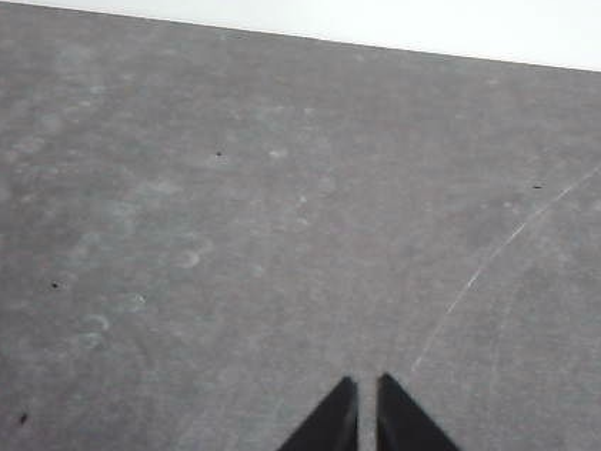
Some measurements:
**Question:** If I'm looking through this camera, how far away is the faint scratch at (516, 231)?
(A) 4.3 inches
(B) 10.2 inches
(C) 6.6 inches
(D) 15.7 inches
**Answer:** (D)

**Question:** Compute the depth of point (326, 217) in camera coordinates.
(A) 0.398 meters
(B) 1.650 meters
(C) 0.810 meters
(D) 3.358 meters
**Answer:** (A)

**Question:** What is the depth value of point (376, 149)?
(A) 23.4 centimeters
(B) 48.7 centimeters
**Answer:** (B)

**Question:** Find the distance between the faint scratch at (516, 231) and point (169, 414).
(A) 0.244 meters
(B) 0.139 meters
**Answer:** (A)

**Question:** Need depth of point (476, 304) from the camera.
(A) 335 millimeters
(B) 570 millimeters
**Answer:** (A)

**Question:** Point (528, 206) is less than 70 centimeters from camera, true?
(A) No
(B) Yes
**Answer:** (B)

